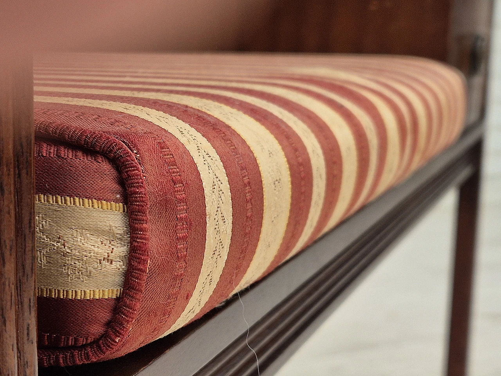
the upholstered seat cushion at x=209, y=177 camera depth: 19.7 inches
